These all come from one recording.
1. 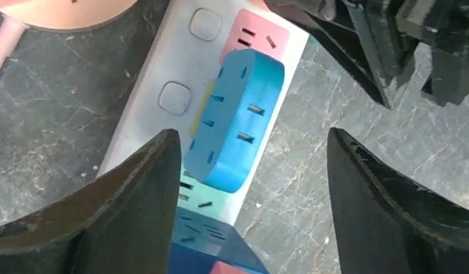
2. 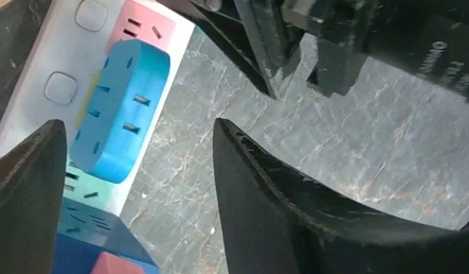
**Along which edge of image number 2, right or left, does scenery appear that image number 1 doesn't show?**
right

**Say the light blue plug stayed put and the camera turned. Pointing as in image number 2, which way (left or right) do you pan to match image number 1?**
left

